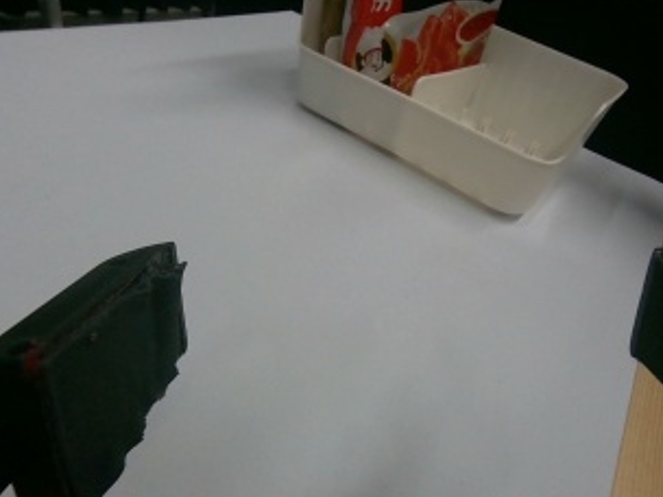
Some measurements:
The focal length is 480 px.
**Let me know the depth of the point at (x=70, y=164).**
0.275 m

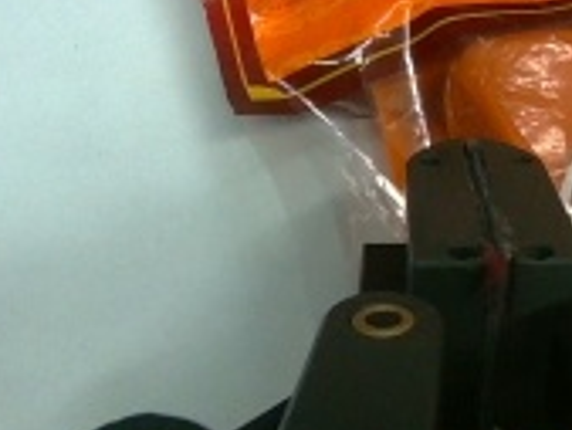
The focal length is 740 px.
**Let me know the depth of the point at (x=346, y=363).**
0.065 m

